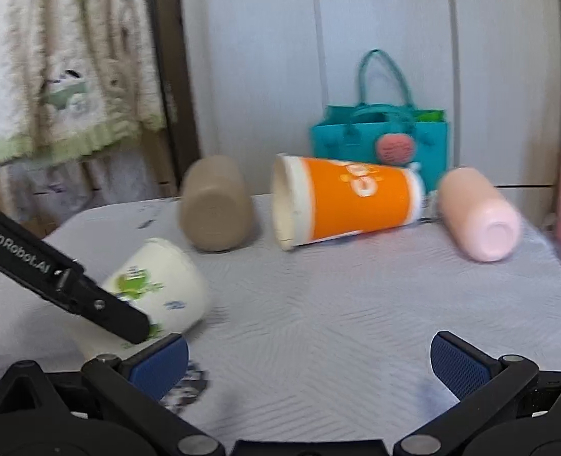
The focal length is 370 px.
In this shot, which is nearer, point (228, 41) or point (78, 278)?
point (78, 278)

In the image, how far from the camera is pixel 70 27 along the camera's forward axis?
641 mm

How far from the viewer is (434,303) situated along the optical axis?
10.22 inches

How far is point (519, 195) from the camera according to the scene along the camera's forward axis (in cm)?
98.5

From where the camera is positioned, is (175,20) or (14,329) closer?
(14,329)

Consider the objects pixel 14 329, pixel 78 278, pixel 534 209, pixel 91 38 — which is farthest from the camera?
pixel 534 209

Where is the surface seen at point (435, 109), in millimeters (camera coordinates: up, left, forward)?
(324, -409, 917)

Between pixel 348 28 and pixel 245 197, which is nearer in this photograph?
pixel 245 197

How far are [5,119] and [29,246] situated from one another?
0.660 m

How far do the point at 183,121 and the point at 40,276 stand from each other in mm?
1158

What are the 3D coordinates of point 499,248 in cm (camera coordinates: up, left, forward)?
(-1.5, -18.9, 28.8)

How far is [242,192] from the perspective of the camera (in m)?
0.353

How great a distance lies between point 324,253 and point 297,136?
0.703 meters

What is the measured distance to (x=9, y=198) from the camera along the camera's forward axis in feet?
2.746

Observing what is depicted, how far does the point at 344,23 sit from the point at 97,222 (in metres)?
0.758

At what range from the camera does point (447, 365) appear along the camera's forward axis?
0.113 m

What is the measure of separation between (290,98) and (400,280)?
768 millimetres

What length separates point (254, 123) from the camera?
0.992m

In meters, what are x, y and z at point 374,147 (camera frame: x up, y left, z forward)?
(0.173, -0.198, 0.773)

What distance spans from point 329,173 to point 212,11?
789 mm

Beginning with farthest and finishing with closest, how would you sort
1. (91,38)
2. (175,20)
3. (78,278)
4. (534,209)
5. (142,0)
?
(175,20) > (534,209) > (142,0) > (91,38) > (78,278)

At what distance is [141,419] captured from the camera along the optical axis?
0.061m

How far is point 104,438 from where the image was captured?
0.175 feet
